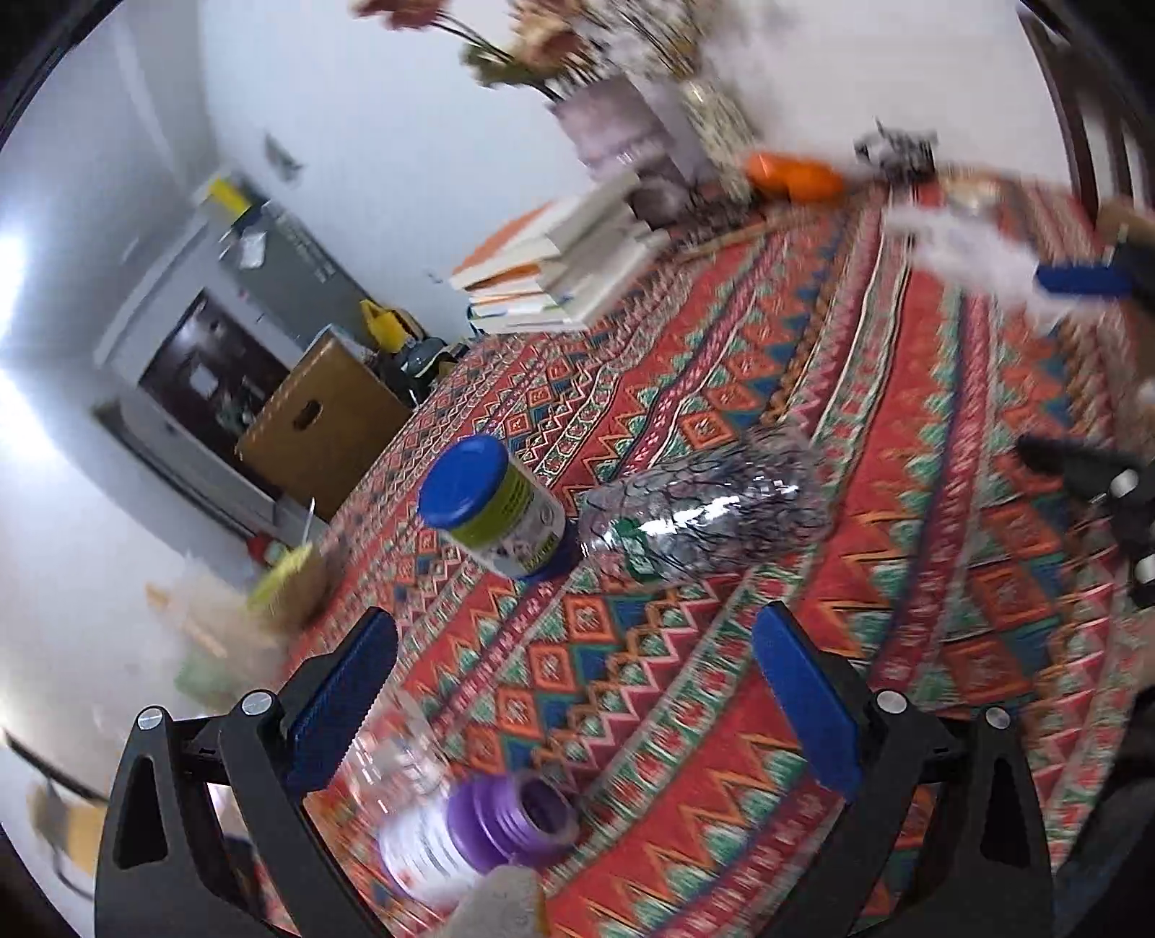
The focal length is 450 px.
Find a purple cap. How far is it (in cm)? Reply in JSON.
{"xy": [476, 822], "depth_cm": 14.8}
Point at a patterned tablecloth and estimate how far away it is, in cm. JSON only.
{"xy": [902, 446], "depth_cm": 19.4}
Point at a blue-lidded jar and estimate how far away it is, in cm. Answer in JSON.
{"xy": [495, 508], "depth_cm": 22.2}
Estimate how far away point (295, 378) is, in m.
0.92
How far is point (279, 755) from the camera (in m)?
0.06
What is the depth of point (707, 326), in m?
0.35
